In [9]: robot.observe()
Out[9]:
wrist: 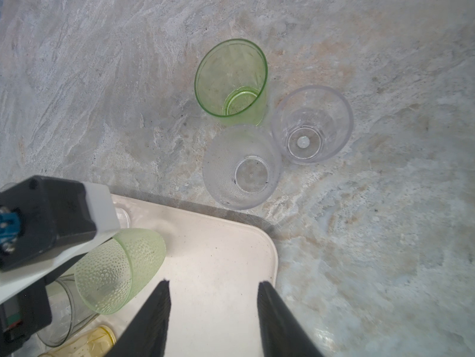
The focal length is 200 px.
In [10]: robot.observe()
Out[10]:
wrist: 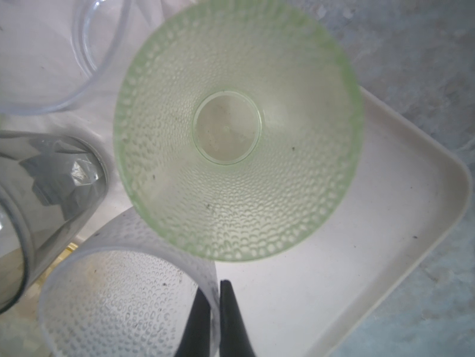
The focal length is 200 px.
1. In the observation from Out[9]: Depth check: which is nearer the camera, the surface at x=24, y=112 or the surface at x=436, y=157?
the surface at x=436, y=157
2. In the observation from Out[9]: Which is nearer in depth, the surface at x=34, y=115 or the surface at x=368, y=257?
the surface at x=368, y=257
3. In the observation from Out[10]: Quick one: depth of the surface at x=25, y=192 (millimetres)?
66 millimetres
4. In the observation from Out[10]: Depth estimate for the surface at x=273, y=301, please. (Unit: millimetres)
180 millimetres
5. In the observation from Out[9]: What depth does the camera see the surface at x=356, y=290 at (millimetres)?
225 millimetres
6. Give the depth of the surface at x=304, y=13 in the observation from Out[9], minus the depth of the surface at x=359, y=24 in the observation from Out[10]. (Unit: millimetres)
136 millimetres
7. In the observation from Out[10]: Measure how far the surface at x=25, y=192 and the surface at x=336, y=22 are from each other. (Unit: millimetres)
177 millimetres
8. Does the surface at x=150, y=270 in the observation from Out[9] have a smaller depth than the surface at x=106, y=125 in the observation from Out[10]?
no
